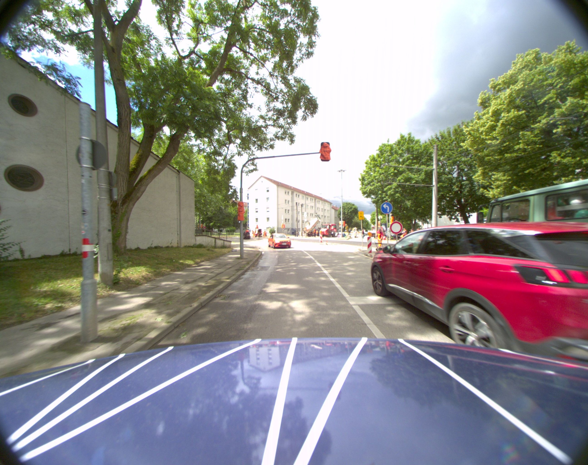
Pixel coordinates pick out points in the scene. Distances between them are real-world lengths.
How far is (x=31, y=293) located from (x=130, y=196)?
4139 millimetres

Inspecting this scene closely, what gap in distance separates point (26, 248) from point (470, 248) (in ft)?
39.7

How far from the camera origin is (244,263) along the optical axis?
10.7 meters

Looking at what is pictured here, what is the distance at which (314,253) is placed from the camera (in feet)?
54.6

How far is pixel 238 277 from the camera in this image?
751cm

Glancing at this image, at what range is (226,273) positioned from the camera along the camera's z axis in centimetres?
822

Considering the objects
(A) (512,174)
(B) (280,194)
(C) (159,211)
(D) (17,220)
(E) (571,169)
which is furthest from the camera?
(B) (280,194)

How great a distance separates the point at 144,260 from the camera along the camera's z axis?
8.08 metres

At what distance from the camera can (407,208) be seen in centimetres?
3151

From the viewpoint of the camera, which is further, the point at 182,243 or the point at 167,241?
the point at 182,243

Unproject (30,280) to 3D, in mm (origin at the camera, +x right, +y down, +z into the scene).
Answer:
(-6381, 1092, 4976)

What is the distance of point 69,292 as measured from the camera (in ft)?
15.4

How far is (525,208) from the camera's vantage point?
176 inches

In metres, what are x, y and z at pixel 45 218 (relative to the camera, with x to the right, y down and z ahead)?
(-9.02, -0.57, 7.45)

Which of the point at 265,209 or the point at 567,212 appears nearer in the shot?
the point at 567,212

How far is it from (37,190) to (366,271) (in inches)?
495

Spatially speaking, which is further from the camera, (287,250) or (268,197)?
(268,197)

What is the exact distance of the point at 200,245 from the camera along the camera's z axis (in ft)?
46.7

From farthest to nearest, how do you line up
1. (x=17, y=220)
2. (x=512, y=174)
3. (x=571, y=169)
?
(x=512, y=174) → (x=571, y=169) → (x=17, y=220)

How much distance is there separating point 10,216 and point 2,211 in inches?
8.0

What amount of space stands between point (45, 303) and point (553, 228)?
400 inches

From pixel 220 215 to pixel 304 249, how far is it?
52.1 meters

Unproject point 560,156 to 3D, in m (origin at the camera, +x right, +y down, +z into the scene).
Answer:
(16.60, -4.88, 12.90)
